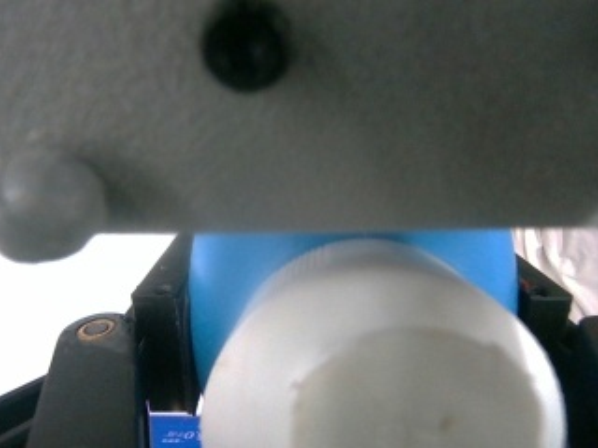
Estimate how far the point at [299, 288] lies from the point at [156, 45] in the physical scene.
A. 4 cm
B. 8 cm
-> A
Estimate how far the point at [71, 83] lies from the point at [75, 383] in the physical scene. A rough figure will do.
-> 4 cm
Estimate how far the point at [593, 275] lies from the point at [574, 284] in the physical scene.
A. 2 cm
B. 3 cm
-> A
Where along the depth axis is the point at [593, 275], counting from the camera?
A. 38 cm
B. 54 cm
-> A
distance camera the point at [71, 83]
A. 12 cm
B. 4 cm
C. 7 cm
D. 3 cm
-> B
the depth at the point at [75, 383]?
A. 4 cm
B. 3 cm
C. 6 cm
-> C
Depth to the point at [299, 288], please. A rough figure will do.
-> 6 cm
